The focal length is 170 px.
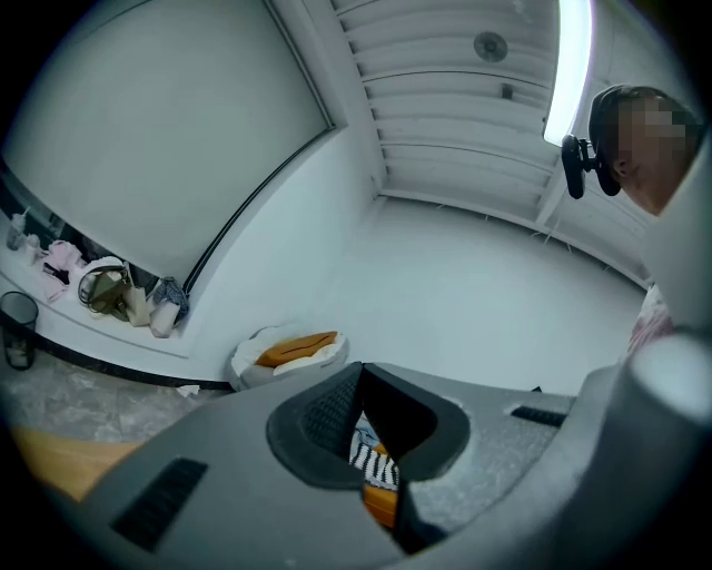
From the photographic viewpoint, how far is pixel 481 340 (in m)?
1.188

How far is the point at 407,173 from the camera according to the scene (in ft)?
6.051

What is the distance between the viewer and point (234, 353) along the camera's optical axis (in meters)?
1.011

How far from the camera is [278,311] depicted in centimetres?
136.8

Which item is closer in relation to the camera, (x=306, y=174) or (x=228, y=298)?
(x=228, y=298)

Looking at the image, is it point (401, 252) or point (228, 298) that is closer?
point (228, 298)

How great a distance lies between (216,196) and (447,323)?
6.639ft

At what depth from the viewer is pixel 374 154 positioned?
1.658 meters

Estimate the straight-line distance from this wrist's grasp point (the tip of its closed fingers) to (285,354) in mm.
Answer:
933

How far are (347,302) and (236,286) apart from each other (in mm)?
989

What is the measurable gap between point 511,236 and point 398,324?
5.188ft

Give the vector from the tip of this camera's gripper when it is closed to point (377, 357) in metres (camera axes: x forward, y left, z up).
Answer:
(1.263, -0.145, -0.587)

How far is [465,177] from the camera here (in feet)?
4.913

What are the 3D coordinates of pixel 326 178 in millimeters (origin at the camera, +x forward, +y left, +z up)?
(1341, 297, 935)

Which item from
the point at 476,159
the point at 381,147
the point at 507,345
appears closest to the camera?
the point at 507,345

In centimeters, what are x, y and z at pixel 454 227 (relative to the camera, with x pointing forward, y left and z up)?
(168.1, -105.3, 62.5)

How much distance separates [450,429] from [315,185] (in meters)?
1.564

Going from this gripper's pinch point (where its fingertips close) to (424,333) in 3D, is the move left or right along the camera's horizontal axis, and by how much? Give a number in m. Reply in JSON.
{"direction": "right", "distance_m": 0.541}

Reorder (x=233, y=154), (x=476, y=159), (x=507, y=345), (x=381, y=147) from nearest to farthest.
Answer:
(x=233, y=154)
(x=507, y=345)
(x=476, y=159)
(x=381, y=147)

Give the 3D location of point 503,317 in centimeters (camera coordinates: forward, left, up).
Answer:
(119.3, -125.2, -29.9)

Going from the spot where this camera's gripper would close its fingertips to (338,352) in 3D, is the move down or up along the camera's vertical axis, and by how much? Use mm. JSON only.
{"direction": "down", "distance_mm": 405}

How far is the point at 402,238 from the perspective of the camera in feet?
5.902

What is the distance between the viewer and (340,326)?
1.568 meters

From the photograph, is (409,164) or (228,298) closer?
(228,298)

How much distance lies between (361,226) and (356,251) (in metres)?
0.358

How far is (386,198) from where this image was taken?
2.128 meters

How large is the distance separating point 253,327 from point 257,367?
0.468 meters
